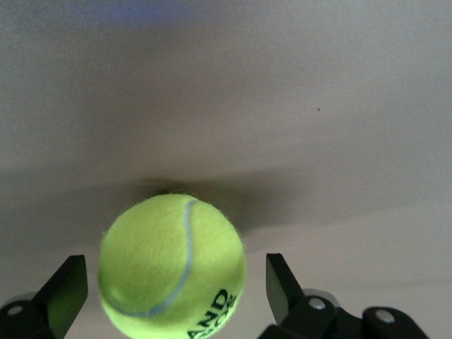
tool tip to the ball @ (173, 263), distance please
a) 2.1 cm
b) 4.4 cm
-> b
